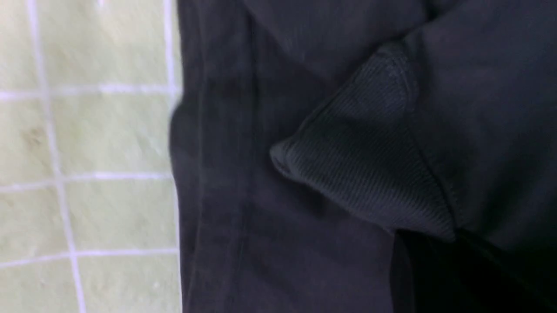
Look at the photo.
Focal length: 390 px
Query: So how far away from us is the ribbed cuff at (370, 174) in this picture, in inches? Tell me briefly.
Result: From where the picture was taken, the ribbed cuff at (370, 174) is about 4.8 in away.
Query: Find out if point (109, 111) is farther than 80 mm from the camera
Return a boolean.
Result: true
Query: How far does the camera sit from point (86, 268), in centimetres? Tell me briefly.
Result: Relative to the camera, point (86, 268) sits at a depth of 18.0 cm.
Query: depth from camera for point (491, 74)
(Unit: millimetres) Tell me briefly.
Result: Point (491, 74) lies at roughly 154 mm from the camera.
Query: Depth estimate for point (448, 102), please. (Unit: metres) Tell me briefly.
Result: Point (448, 102) is at a depth of 0.154 m.
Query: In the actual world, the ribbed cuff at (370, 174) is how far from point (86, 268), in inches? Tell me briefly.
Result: The distance separating the ribbed cuff at (370, 174) and point (86, 268) is roughly 5.4 in.
